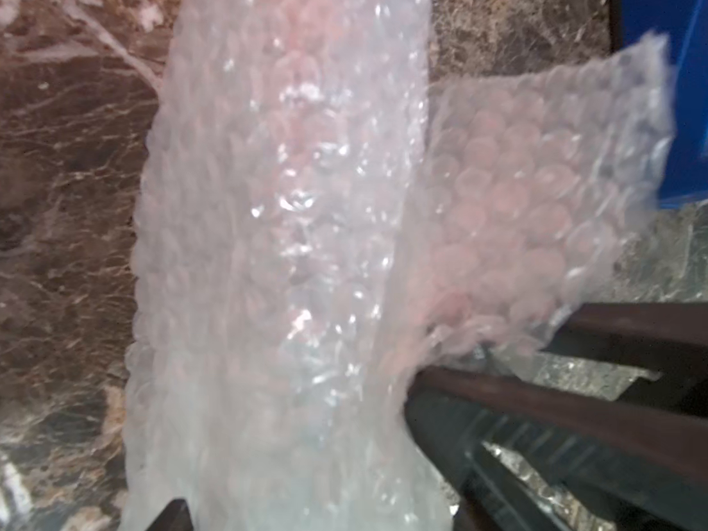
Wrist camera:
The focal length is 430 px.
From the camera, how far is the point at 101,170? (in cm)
13.4 cm
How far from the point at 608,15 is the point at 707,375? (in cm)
27.8 cm
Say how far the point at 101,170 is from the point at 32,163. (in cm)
1.9 cm
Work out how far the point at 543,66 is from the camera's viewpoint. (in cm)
25.6 cm
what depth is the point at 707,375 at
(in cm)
9.1 cm
